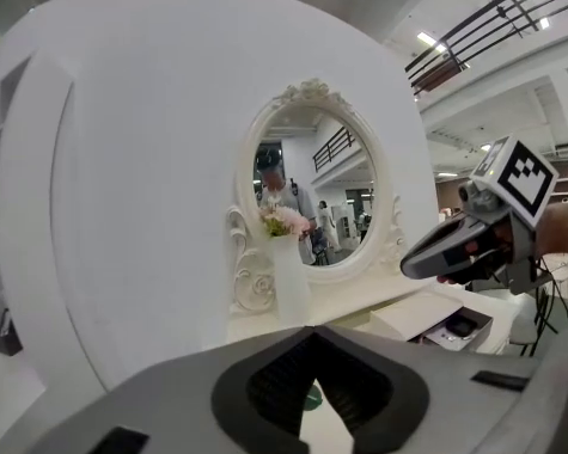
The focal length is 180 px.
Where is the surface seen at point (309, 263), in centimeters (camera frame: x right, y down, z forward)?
(8.6, 12.6, 60.7)

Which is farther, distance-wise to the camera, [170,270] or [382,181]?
[382,181]

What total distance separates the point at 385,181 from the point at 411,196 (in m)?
0.185

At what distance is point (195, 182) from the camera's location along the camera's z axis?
51.9 cm

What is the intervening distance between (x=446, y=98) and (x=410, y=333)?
306.3cm

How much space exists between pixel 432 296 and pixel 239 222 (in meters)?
0.627

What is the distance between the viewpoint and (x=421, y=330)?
0.301m

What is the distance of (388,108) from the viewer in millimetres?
655

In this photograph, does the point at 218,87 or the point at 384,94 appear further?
the point at 384,94

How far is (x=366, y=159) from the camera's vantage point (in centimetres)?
65.0

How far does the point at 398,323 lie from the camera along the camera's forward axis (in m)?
0.351

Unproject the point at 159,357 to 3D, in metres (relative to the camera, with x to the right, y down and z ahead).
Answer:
(-0.447, 0.445, 0.488)

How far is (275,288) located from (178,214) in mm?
359

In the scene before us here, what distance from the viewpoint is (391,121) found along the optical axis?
657 mm

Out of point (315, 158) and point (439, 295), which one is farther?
point (315, 158)

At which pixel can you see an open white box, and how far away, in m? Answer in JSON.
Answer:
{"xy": [458, 325], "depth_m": 0.301}

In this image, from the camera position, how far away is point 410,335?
0.297m

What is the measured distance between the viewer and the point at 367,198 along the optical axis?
2.144 feet
